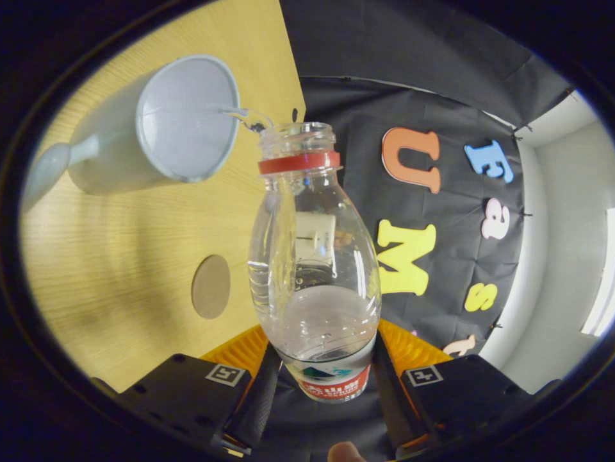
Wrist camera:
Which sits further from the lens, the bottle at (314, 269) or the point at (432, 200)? The point at (432, 200)
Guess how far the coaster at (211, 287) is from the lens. 12 inches
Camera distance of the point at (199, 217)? 11 inches
